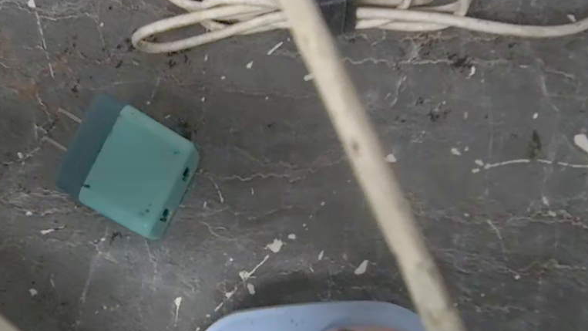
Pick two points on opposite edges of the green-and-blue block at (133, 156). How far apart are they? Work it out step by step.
Real size ≈ 4.0 cm
Edges: (103, 215), (153, 120)
Size in the image = √((153 − 103)² + (215 − 120)²) = 107 px
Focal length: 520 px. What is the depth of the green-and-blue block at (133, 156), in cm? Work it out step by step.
Depth = focal length × real size ÷ size in the image = 520 × 4.0 ÷ 107 = 19.4 cm
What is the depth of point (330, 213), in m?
0.221
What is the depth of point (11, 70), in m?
0.242
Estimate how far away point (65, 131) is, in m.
0.236
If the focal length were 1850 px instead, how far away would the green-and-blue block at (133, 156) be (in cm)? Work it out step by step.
Depth = focal length × real size ÷ size in the image = 1850 × 4.0 ÷ 107 = 69.2 cm
